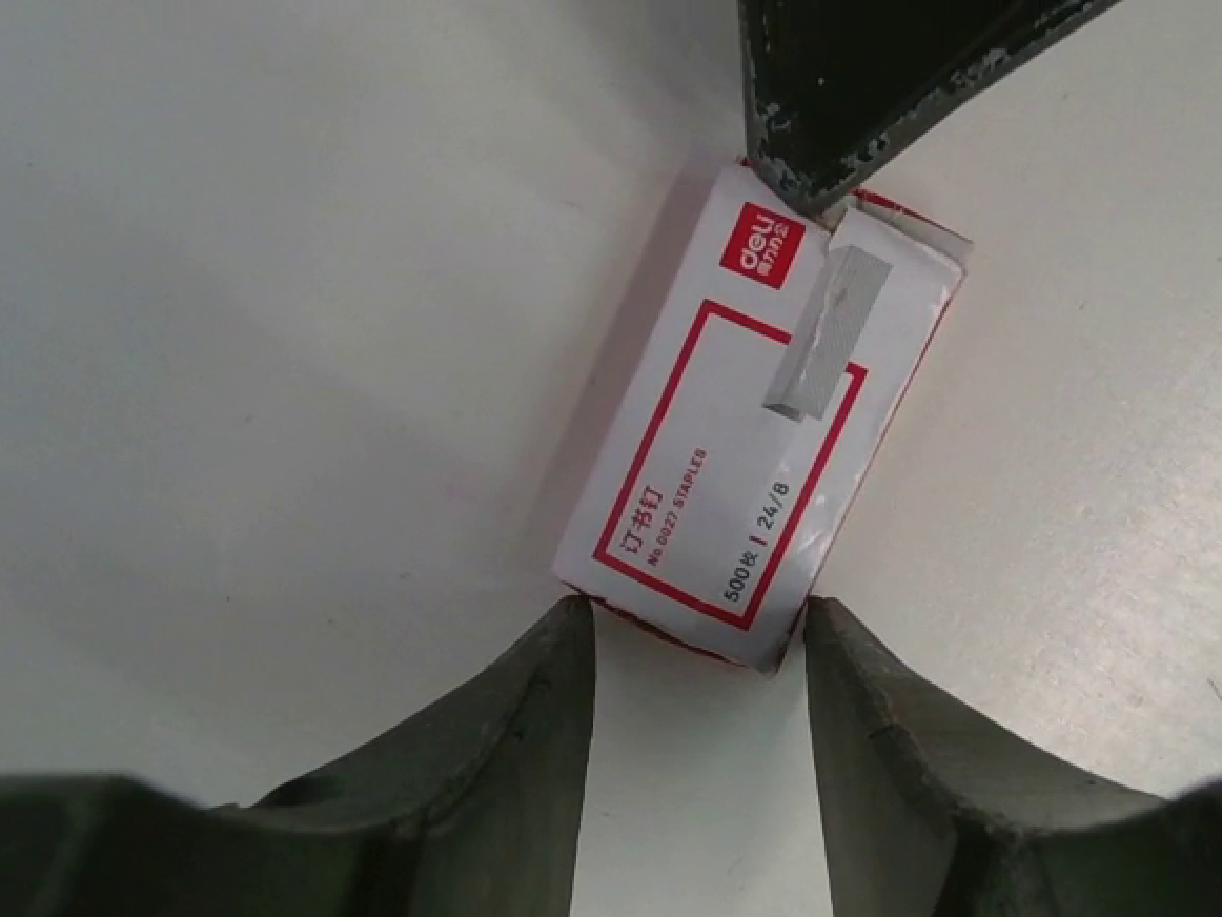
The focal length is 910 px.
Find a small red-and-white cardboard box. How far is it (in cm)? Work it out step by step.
Position in the image: (806, 303)
Endpoints: (645, 355), (867, 461)
Apparent size = √((867 - 645)² + (461 - 355)²) = 246 px
Real size ≈ 3.6 cm
Distance = focal length × real size / apparent size = 910 × 3.6 / 246 = 13.3 cm
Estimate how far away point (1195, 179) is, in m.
0.14
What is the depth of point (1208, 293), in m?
0.14
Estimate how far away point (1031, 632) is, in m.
0.15
